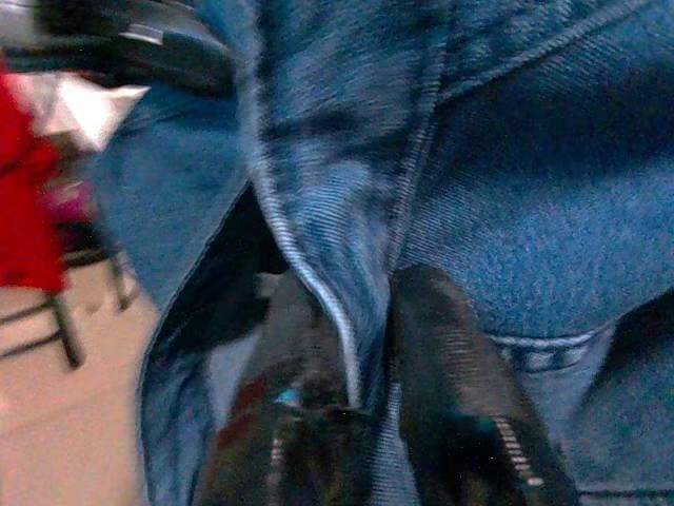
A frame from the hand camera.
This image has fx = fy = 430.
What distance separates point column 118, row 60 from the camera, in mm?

It's 179 mm away.

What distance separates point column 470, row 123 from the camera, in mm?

It's 95 mm away.

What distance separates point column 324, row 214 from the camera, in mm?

It's 76 mm away.

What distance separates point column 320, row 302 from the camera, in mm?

It's 68 mm away.

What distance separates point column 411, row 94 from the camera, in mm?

It's 87 mm away.

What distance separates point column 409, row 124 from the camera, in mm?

It's 90 mm away.

